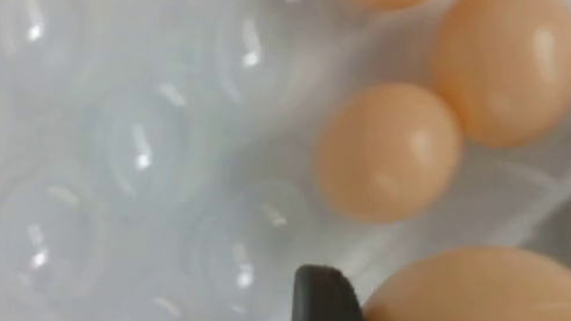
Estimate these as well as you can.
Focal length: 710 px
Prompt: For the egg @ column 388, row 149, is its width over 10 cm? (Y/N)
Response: N

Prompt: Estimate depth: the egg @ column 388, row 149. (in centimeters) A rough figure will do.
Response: Roughly 21 cm.

